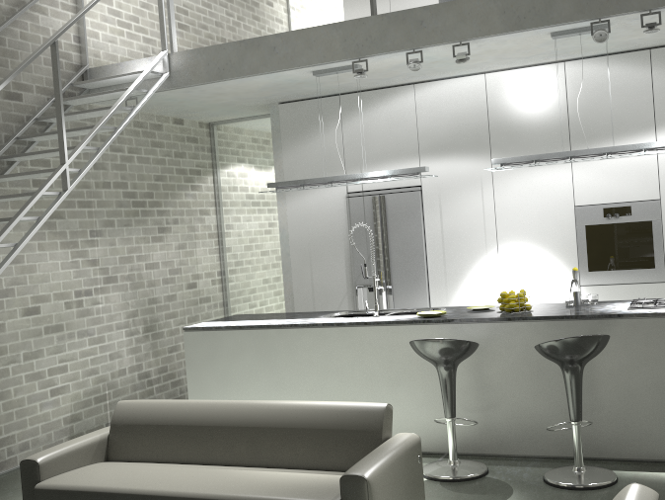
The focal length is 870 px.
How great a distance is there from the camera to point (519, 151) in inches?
310

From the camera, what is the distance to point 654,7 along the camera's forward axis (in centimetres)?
599

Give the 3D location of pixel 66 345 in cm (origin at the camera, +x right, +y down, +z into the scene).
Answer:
(-228, 82, 744)

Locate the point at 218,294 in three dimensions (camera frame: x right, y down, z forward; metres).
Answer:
(-1.28, 0.51, 9.81)

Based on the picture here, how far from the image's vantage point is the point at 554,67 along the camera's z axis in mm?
7725

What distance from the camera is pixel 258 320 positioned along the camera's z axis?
284 inches

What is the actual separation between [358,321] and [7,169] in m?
3.02

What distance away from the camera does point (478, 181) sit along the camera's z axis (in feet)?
26.4

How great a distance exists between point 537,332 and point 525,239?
6.66 feet

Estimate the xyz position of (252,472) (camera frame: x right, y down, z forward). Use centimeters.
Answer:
(-43, 119, 468)

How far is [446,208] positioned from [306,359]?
228 cm

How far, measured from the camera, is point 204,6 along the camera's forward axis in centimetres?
993

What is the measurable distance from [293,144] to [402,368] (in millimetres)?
3159

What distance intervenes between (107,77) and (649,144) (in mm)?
4410

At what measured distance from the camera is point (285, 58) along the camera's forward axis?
709 cm

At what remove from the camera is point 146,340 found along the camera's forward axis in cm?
851

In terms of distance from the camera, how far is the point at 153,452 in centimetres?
518

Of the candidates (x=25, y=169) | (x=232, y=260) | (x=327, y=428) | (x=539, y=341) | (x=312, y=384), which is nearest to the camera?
(x=327, y=428)

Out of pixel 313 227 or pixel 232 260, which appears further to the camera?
pixel 232 260

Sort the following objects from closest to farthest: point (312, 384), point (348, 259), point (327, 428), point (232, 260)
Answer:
point (327, 428) → point (312, 384) → point (348, 259) → point (232, 260)

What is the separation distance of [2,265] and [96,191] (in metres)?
2.43

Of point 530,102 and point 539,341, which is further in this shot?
point 530,102
